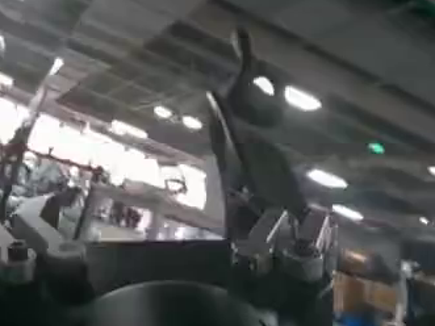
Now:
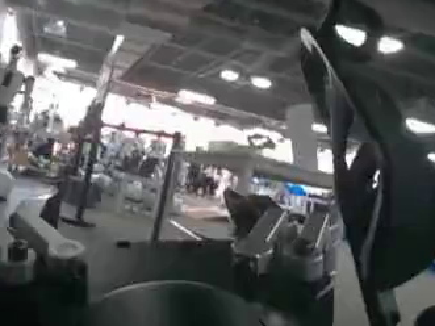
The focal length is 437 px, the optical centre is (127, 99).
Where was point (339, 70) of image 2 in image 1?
[235, 138]
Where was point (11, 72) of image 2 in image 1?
out of view
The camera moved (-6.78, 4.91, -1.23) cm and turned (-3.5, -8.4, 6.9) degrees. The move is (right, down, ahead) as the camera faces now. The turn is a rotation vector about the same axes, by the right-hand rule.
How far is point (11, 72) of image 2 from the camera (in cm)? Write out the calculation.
Same point in image 1: out of view, so can't triangulate
Estimated depth ≈ 480.0 cm
